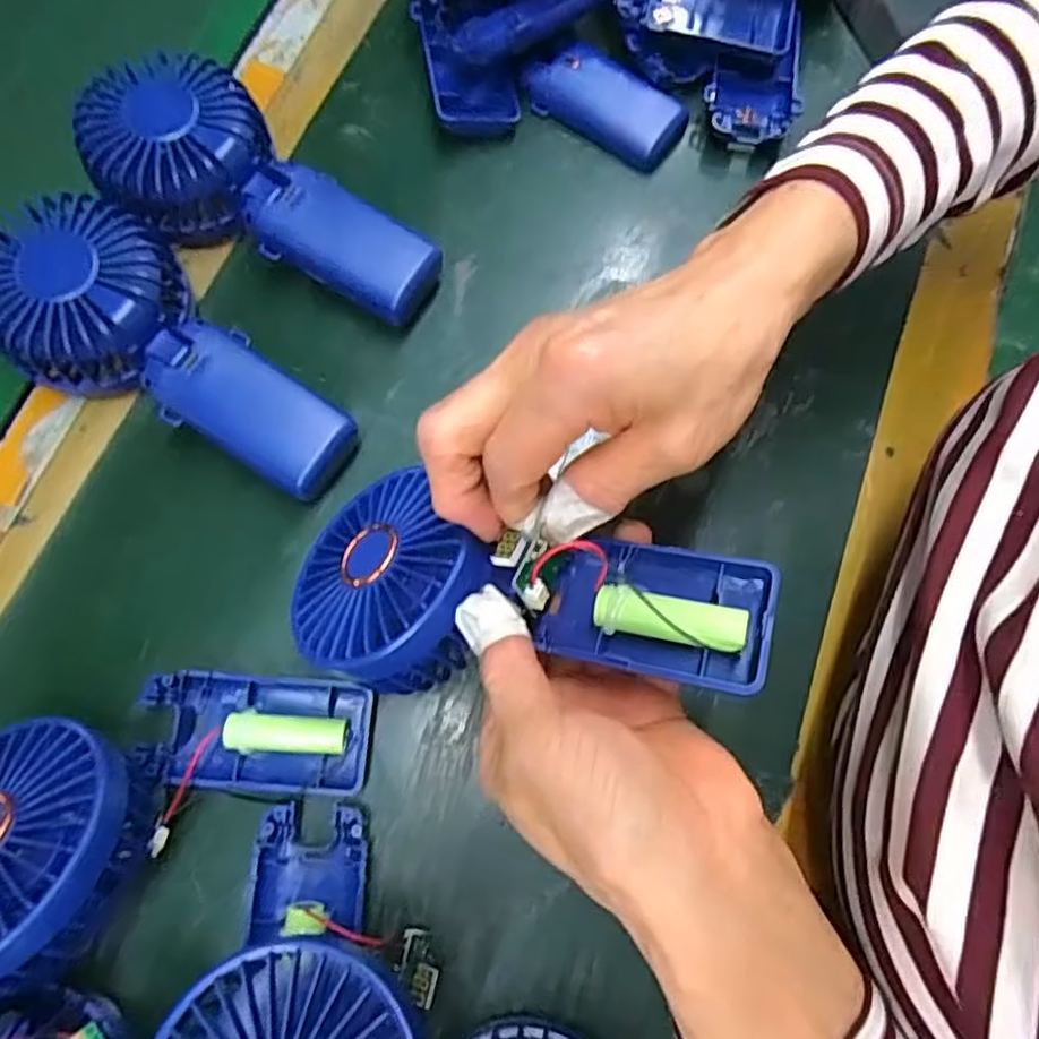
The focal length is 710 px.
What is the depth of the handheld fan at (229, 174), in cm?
34.3
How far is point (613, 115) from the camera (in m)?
0.379
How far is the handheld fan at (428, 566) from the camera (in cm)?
24.8
